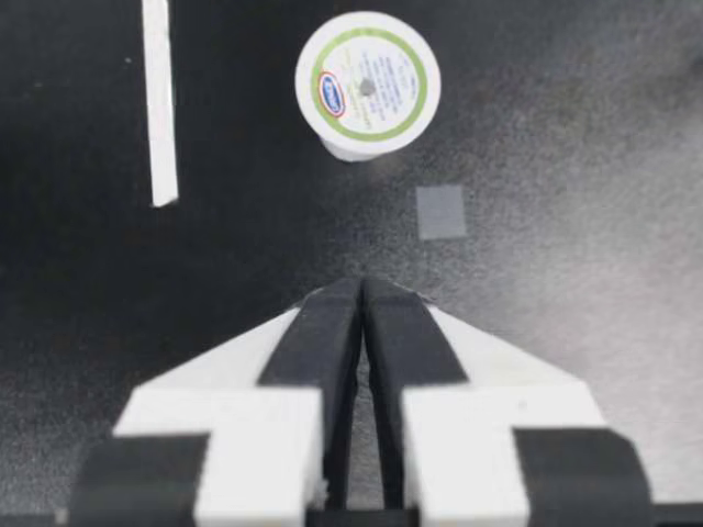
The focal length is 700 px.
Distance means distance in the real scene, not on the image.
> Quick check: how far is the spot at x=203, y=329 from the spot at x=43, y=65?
Looks like 0.117 m.
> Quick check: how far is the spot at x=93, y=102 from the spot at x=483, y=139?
Looks like 0.151 m.
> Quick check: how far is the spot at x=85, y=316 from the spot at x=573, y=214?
Looks like 0.192 m.
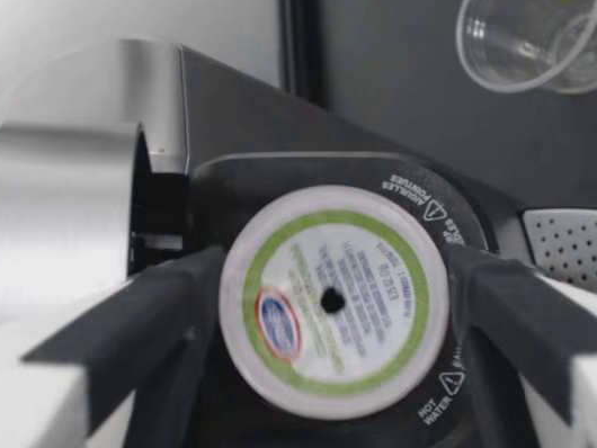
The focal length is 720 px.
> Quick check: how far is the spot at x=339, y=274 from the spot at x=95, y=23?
Looks like 0.464 m.
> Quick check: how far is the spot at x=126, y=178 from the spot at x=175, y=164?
Looks like 0.091 m.
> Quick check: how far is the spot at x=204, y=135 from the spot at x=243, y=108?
Looks like 0.024 m.
